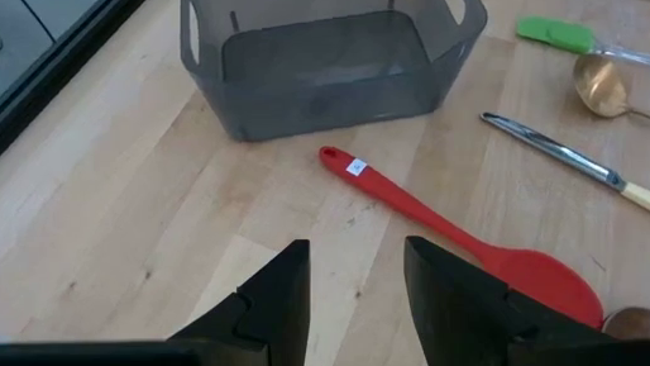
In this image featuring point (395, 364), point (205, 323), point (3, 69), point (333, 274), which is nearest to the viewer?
point (205, 323)

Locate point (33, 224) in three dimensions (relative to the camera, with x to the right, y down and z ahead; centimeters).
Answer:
(-20.9, 3.0, 28.7)

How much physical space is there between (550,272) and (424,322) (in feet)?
0.636

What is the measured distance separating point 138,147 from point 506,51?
12.37 inches

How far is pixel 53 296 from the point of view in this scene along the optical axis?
0.858 feet

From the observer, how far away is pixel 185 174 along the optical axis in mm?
303

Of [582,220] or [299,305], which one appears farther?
[582,220]

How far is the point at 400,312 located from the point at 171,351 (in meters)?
0.233

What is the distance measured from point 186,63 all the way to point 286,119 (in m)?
0.079

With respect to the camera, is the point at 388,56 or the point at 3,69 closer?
the point at 388,56

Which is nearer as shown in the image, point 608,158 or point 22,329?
point 22,329

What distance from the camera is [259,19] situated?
360 mm

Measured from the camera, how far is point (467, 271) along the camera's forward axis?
8.3 centimetres

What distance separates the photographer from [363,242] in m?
0.273

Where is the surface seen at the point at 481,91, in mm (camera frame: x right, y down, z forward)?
(125, -73, 330)

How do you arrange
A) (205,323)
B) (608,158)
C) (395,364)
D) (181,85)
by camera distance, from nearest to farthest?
(205,323)
(395,364)
(608,158)
(181,85)

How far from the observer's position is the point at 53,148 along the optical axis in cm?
31.8

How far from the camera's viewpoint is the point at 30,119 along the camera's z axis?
1.084 ft

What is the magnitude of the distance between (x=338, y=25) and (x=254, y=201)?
0.184 meters

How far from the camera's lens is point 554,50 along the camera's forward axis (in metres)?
0.349

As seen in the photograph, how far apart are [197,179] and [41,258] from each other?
11.8cm

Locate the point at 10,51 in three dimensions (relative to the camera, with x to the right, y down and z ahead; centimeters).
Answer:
(-123.7, -51.7, 156.3)

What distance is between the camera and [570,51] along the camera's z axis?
34.7cm
